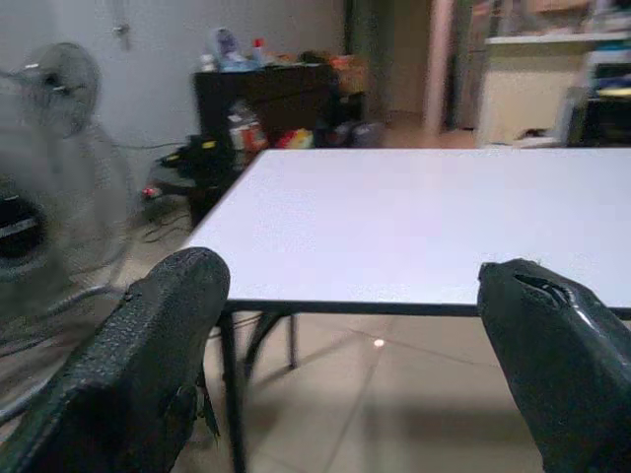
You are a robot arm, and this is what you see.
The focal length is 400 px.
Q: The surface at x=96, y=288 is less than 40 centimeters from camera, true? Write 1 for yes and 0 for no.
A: 0
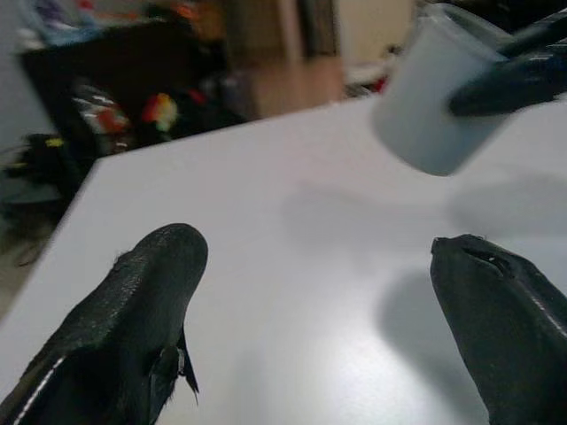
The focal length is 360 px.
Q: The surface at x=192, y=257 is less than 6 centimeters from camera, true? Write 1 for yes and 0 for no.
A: 0
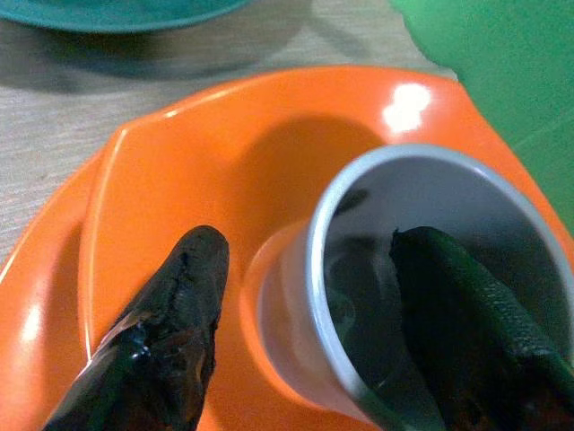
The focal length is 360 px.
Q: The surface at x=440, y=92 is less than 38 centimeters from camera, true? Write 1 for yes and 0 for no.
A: 1
